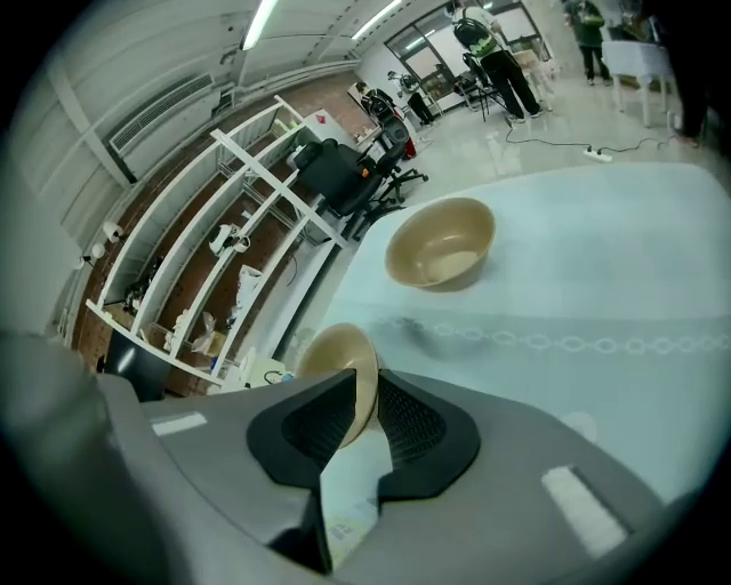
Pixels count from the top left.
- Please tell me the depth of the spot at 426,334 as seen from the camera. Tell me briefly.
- The depth of the spot at 426,334 is 17 centimeters.
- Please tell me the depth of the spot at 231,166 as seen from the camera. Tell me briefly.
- The depth of the spot at 231,166 is 162 centimeters.
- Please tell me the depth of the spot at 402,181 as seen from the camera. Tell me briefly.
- The depth of the spot at 402,181 is 183 centimeters.
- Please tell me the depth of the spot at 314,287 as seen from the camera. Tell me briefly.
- The depth of the spot at 314,287 is 209 centimeters.
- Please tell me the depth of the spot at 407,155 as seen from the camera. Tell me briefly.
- The depth of the spot at 407,155 is 250 centimeters.
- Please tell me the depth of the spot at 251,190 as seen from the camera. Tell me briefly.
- The depth of the spot at 251,190 is 183 centimeters.
